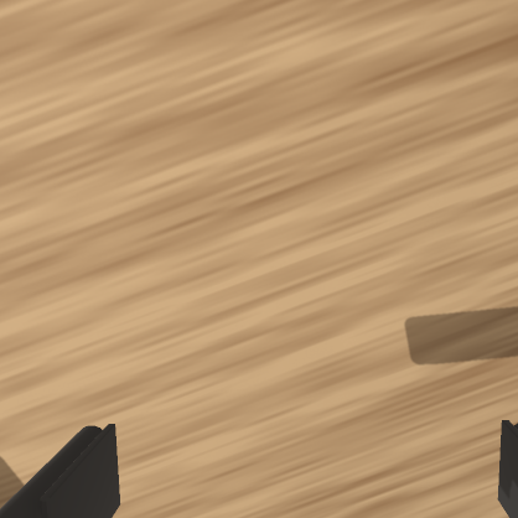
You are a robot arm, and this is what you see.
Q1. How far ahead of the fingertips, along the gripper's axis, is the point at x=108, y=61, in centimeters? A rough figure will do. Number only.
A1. 6

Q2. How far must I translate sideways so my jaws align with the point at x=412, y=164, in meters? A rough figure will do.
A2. 0.03 to the right

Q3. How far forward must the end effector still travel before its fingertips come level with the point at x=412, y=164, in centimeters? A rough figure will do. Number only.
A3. 8

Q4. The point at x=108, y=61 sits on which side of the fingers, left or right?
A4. left

